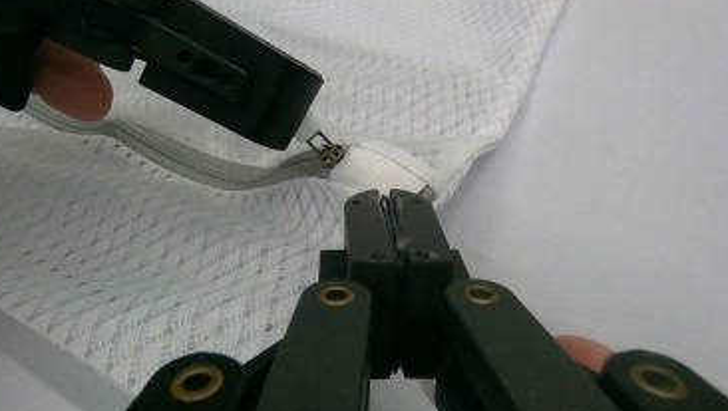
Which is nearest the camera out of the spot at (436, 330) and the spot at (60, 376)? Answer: spot at (436, 330)
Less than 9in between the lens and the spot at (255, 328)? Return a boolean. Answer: true
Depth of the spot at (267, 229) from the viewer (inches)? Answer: 6.0
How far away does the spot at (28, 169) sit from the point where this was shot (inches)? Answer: 7.0
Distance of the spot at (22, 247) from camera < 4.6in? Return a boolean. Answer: false
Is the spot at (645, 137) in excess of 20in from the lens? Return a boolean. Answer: false
